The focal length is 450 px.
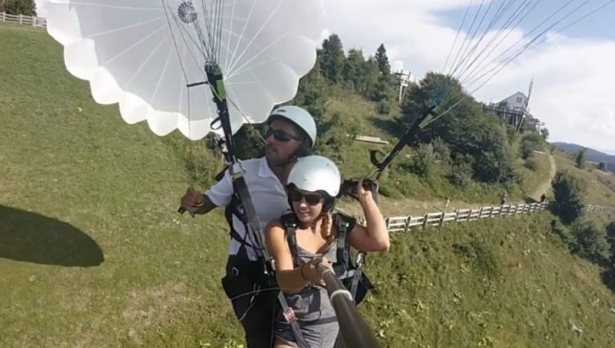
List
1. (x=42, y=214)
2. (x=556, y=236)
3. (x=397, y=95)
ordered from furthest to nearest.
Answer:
(x=397, y=95) → (x=556, y=236) → (x=42, y=214)

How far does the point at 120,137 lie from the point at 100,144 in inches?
40.9

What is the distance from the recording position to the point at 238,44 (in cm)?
671

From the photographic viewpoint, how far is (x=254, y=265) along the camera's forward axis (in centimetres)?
367

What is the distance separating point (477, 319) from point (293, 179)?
15.5m

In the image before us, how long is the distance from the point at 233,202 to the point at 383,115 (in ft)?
125

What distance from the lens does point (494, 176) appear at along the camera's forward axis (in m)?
31.5

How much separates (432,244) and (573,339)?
755 cm

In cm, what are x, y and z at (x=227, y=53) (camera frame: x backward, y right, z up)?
(-668, -117, 176)

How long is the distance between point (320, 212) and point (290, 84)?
379 centimetres

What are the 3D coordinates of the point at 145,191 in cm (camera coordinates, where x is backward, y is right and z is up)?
(-1468, -526, -57)

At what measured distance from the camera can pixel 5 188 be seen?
1282 cm

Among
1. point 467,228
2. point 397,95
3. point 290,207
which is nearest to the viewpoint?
point 290,207

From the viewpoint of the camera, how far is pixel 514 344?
15.9 m

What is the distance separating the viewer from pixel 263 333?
358 cm

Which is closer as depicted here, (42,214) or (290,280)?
(290,280)

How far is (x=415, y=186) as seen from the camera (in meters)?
25.9

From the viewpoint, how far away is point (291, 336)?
121 inches

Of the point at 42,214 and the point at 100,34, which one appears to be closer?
the point at 100,34

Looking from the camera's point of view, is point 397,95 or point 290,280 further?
point 397,95

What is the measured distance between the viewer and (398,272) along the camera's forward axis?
52.8ft

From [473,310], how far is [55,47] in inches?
989

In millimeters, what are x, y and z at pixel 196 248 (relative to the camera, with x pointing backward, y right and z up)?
(-12836, -3166, -2134)
